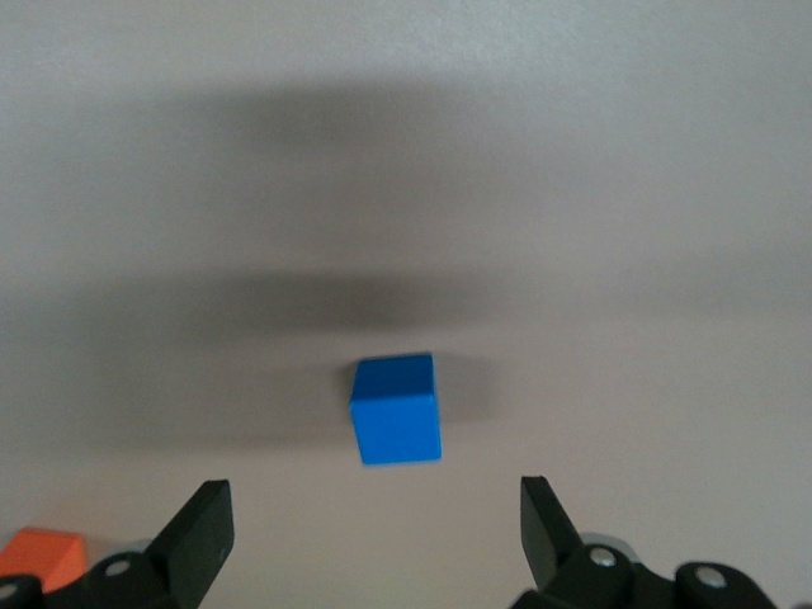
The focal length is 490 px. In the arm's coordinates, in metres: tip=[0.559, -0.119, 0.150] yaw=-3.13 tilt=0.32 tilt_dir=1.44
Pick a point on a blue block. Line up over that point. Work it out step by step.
Blue block: pixel (393, 402)
Where the gripper would land: (400, 296)
Gap right in the image ≈ -0.003 m
Gap up in the image ≈ -0.046 m
Image right, in the arm's axes = (cos(yaw), sin(yaw)) = (cos(-3.13), sin(-3.13)) = (-1.000, -0.012)
Image up, in the arm's axes = (-sin(yaw), cos(yaw)) = (0.012, -1.000)
Move = gap right × image right + gap up × image up = -0.003 × (-1.000, -0.012) + (-0.046) × (0.012, -1.000) = (0.002, 0.046) m
Goal = tip + move = (0.559, -0.119) + (0.002, 0.046) = (0.561, -0.073) m
Length of the move = √(0.002² + 0.046²) = 0.046 m
Lined up before the move (within 0.02 m)? 0.046 ≥ 0.02, so no
